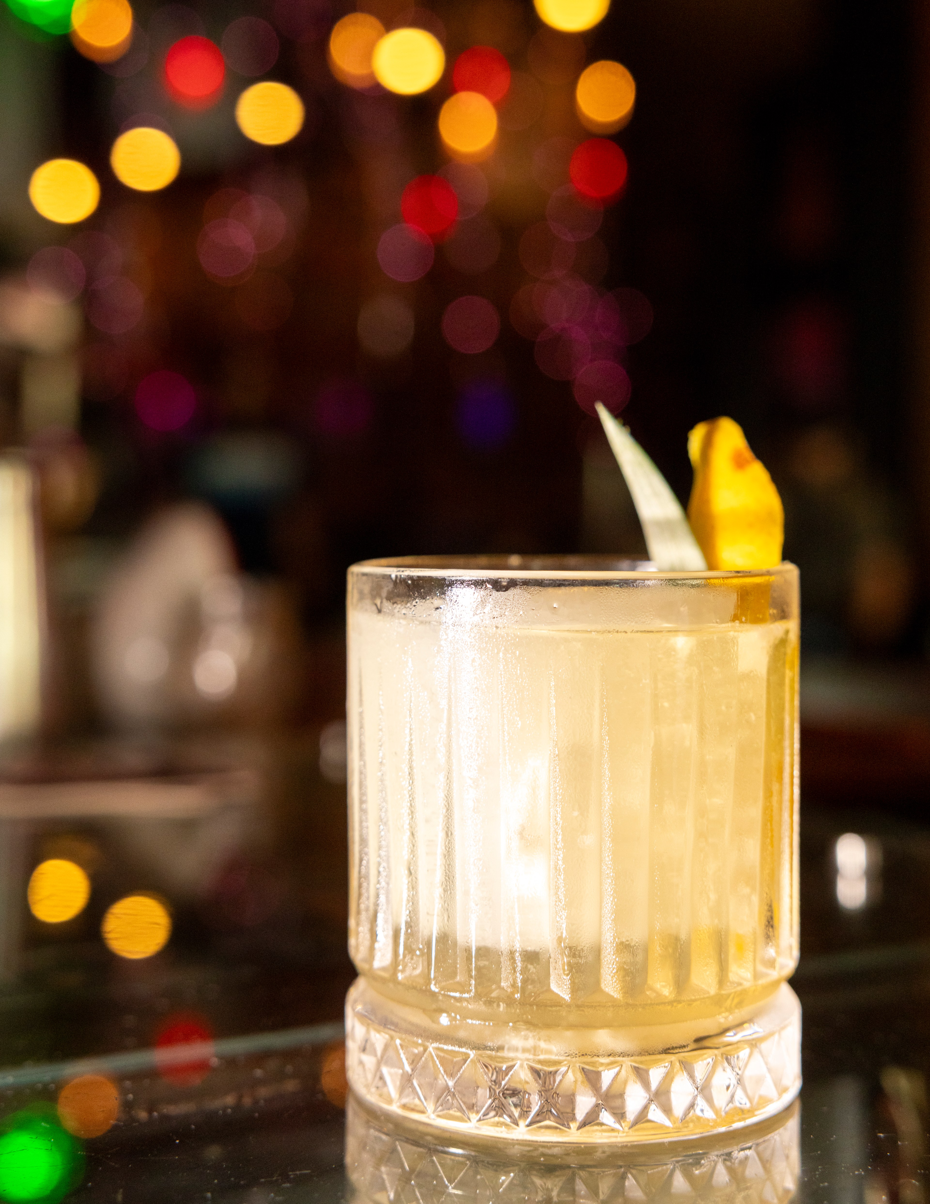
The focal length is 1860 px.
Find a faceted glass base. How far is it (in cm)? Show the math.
Location: (573, 1076)
Endpoints: (349, 1069), (800, 1080)
Size in the image = sqrt((800 - 349)**2 + (1080 - 1069)**2) = 451 px
Real size ~ 7.6 cm
Distance from the camera = focal length * real size / size in the image = 1860 * 7.6 / 451 = 31.3 cm
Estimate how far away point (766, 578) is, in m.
0.325
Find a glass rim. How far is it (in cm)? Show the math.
Location: (551, 568)
Endpoints: (349, 568), (793, 572)
Size in the image = sqrt((793 - 349)**2 + (572 - 568)**2) = 444 px
Real size ~ 8.3 cm
Distance from the camera = focal length * real size / size in the image = 1860 * 8.3 / 444 = 34.8 cm
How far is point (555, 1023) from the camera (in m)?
0.314
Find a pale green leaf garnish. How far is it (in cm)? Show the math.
Location: (653, 502)
Endpoints: (599, 402), (688, 570)
Size in the image = sqrt((688 - 599)**2 + (570 - 402)**2) = 190 px
Real size ~ 3.5 cm
Distance from the camera = focal length * real size / size in the image = 1860 * 3.5 / 190 = 34.3 cm
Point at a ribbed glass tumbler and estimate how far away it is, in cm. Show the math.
Location: (573, 845)
Endpoints: (558, 561), (587, 1139)
Size in the image = sqrt((587 - 558)**2 + (1139 - 561)**2) = 579 px
Real size ~ 9.9 cm
Distance from the camera = focal length * real size / size in the image = 1860 * 9.9 / 579 = 31.8 cm
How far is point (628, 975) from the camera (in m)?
0.314
